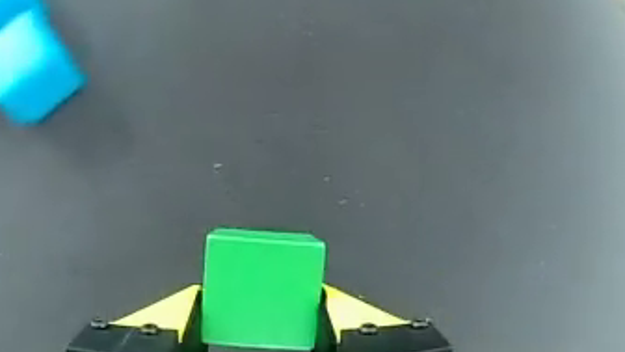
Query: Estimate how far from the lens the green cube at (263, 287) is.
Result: 9.9 cm
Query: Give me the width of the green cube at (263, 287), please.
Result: 3.2 cm
